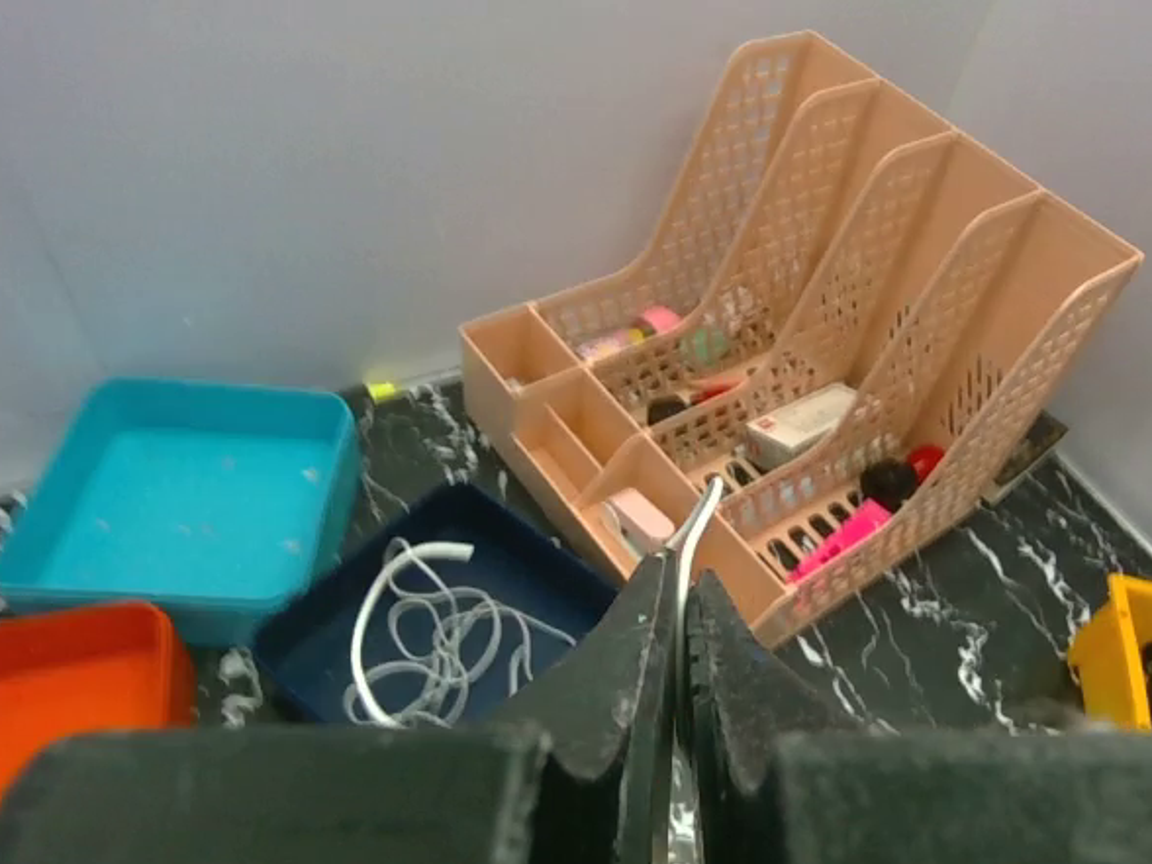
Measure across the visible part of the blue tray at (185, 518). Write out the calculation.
Actual span ~ 20.2 cm
Edges: (42, 479), (341, 533)
Apparent span = sqrt((341 - 42)**2 + (533 - 479)**2) = 304 px
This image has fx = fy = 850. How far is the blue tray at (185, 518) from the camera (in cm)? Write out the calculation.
Distance = focal length * actual span / apparent span = 850 * 20.2 / 304 = 56.5 cm
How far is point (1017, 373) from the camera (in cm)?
56.3
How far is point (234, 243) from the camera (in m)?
0.575
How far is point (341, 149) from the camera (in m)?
0.571
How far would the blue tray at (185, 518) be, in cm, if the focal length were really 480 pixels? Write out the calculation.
Distance = focal length * actual span / apparent span = 480 * 20.2 / 304 = 31.9 cm
